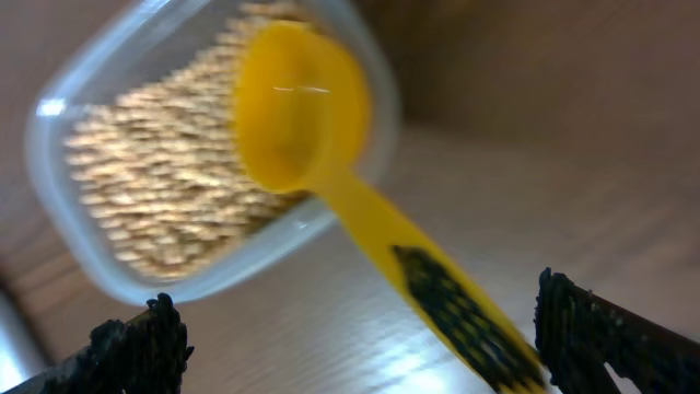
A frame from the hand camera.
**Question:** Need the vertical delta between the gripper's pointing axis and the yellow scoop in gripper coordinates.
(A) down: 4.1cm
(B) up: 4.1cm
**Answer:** B

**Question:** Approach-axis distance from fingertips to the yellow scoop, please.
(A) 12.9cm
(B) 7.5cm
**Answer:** B

